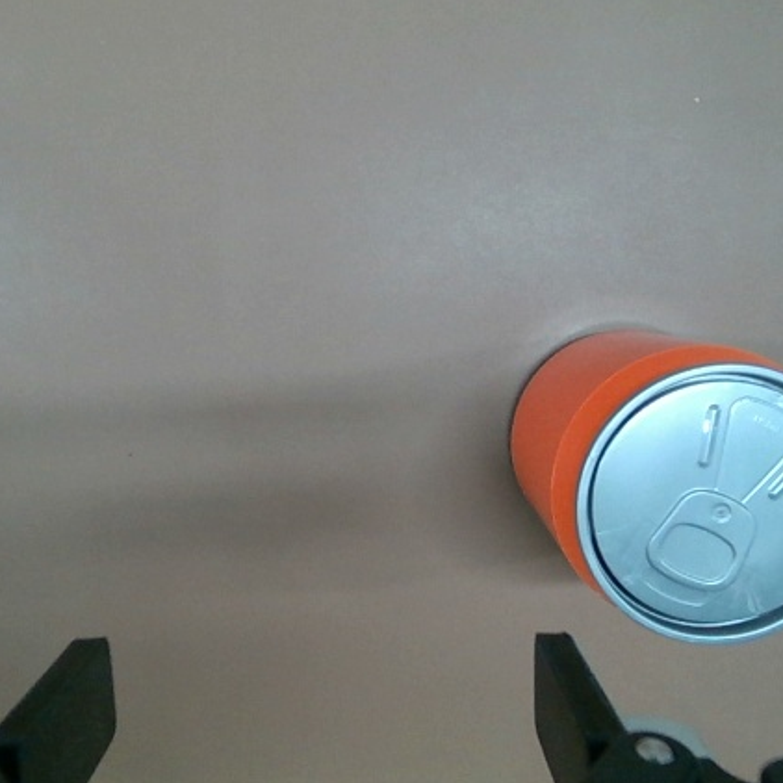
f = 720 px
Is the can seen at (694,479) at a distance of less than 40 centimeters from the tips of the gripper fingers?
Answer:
yep
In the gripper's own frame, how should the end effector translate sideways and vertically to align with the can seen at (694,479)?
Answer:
19.7 centimeters to the right, 2.2 centimeters down
